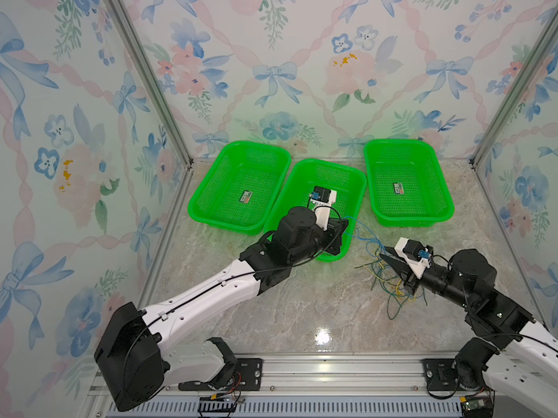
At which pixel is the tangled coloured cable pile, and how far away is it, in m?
(382, 274), 0.916 m
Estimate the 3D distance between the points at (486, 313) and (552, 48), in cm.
81.1
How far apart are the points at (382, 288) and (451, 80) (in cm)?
71.1
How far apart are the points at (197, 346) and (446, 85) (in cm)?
103.6
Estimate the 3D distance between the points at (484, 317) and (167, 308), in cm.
53.4
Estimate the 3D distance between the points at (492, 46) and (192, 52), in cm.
90.9
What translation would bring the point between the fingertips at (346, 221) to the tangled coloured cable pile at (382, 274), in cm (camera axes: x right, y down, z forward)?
12.7, 17.8, 16.8
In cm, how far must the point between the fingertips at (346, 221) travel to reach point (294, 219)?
22.2
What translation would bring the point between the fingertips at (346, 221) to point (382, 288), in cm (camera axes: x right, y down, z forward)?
11.6, 20.6, 12.7
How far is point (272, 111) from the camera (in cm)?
109.2
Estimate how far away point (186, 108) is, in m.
1.083
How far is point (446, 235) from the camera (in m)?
1.014
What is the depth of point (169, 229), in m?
1.059
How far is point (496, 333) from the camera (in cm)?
53.3
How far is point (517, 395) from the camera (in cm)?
58.6
